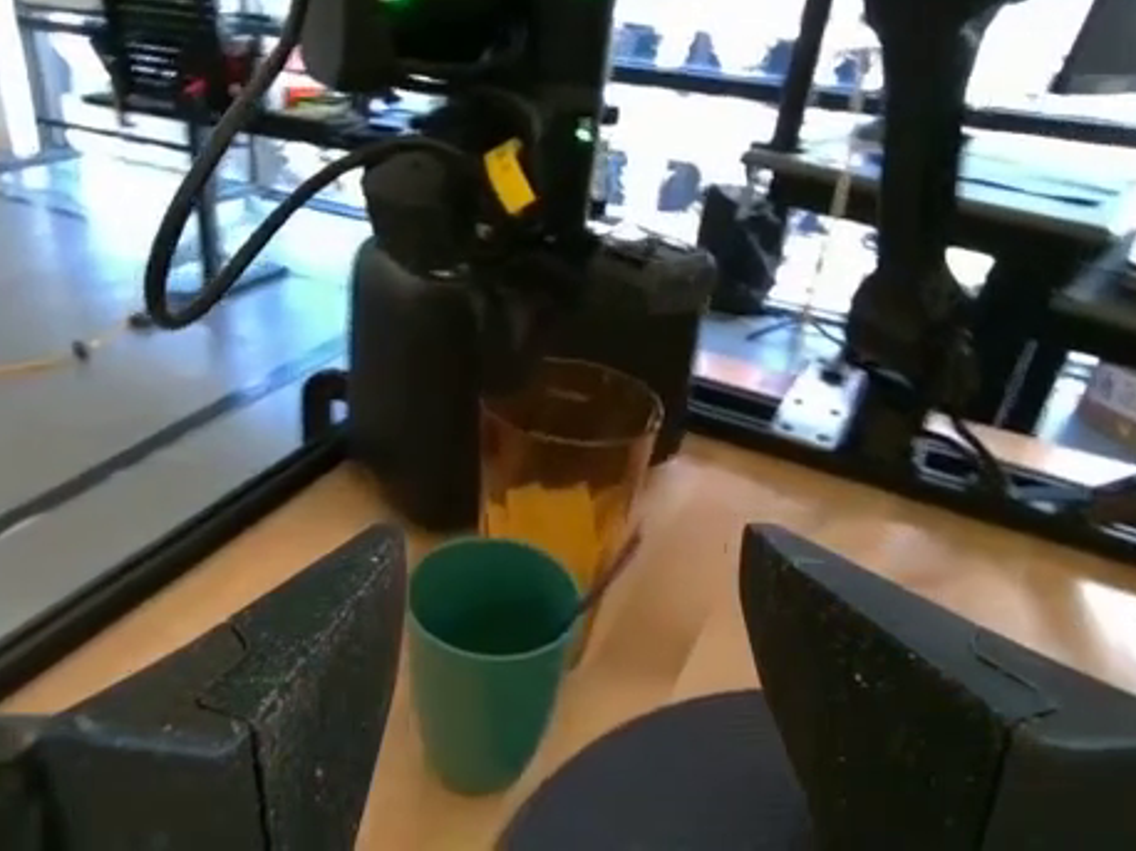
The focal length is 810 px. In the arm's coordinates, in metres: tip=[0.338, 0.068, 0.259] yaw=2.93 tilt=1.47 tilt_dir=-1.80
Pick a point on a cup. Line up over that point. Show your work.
Cup: at (489, 628)
Where the gripper would land: below the image
Error right in the image ≈ 0.007 m
Error up in the image ≈ 0.218 m
Image right, in the arm's axes = (cos(yaw), sin(yaw)) = (cos(2.93), sin(2.93)) = (-0.978, 0.210)
Image up, in the arm's axes = (-sin(yaw), cos(yaw)) = (-0.210, -0.978)
Move = error right · image right + error up · image up = 0.007 · (-0.978, 0.210) + 0.218 · (-0.210, -0.978) = (-0.053, -0.212) m
New position = tip + move = (0.338, 0.068) + (-0.053, -0.212) = (0.285, -0.144) m
Distance to move = √((-0.053)² + (-0.212)²) = 0.219 m
Lined up to begin with (within 0.02 m)? 0.219 ≥ 0.02, so no
